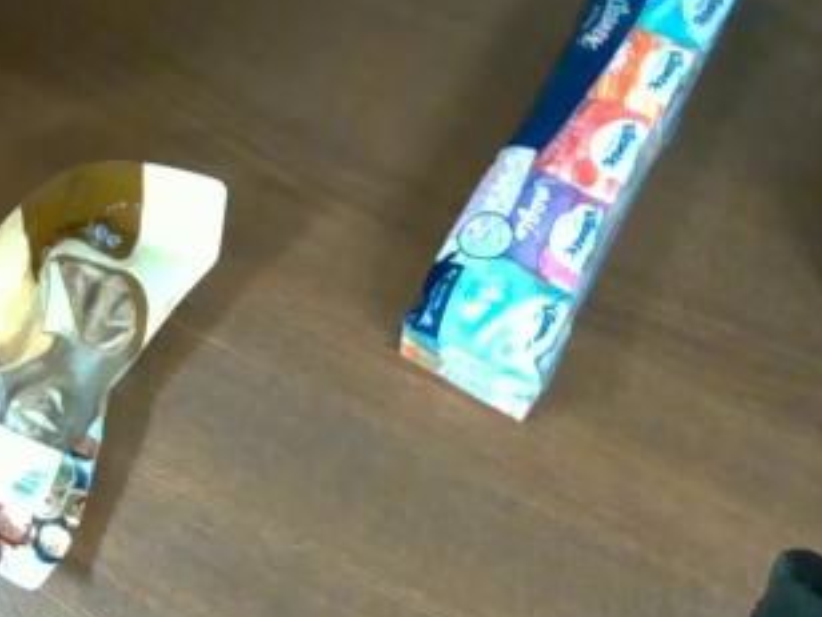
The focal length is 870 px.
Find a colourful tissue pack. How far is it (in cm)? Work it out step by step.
Position in the image: (513, 273)
Edges: (509, 144), (628, 204)
Size in the image = √((628 − 509)² + (204 − 144)²) = 133 px
Physical size ≈ 6.6 cm
Distance = focal length × physical size / size in the image = 870 × 6.6 / 133 = 43.2 cm
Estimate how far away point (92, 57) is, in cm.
54.2
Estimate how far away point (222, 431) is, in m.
0.448
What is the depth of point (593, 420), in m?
0.442
